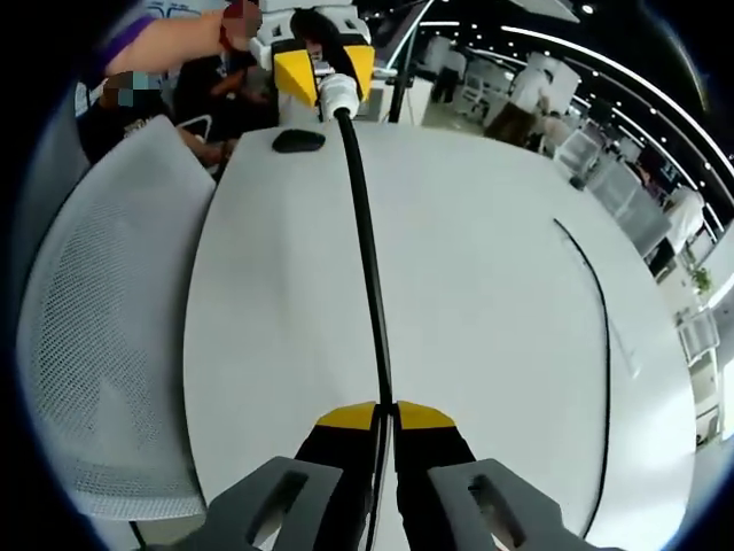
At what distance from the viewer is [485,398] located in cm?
18.6

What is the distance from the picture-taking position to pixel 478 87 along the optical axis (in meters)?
2.97

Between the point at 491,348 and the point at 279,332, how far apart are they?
0.20 meters

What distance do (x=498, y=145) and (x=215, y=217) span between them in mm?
766

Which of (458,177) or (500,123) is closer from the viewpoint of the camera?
(458,177)

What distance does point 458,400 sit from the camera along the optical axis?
0.603 feet

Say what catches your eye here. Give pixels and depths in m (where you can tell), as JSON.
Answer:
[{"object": "gland", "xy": [332, 94], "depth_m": 0.094}, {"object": "cable", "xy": [365, 230]}]

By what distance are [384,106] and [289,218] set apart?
1.89 meters

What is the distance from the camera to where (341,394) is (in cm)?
17.5

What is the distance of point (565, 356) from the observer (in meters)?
0.22

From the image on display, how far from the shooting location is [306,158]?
1.192 ft

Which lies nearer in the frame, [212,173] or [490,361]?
[490,361]

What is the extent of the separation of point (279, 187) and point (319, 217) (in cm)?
9.4

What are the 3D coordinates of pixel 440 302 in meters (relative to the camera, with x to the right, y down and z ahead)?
(0.064, 0.017, 0.239)

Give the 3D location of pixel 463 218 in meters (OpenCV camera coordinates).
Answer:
(0.124, -0.095, 0.326)

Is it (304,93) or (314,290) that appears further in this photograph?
(314,290)

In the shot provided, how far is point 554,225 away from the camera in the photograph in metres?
0.38

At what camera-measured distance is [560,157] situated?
173.8 cm
